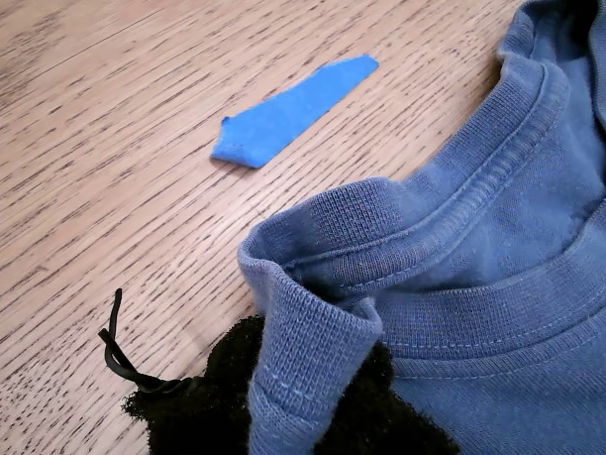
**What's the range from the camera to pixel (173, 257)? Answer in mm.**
~91 mm

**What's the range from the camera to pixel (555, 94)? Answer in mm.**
~105 mm

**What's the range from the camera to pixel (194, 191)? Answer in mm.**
~98 mm

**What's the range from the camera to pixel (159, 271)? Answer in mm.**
~90 mm

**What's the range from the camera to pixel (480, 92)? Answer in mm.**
~117 mm

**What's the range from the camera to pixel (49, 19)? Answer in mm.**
~119 mm

